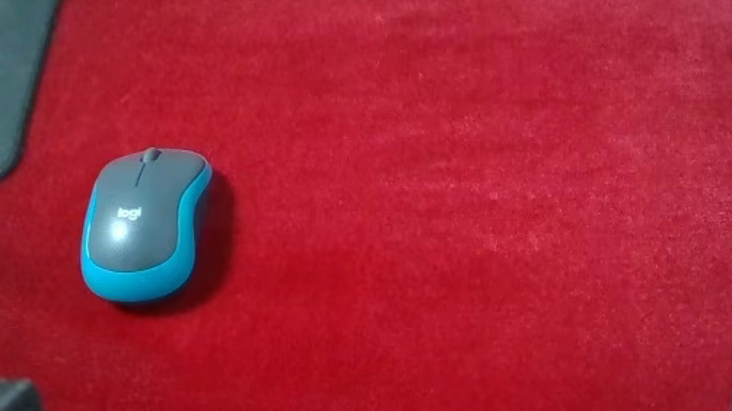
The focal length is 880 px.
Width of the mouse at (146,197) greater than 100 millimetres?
no
